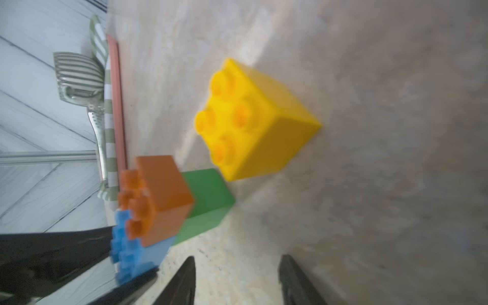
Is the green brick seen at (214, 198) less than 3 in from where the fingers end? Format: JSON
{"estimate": true}
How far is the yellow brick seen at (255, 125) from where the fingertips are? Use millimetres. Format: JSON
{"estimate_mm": 74}
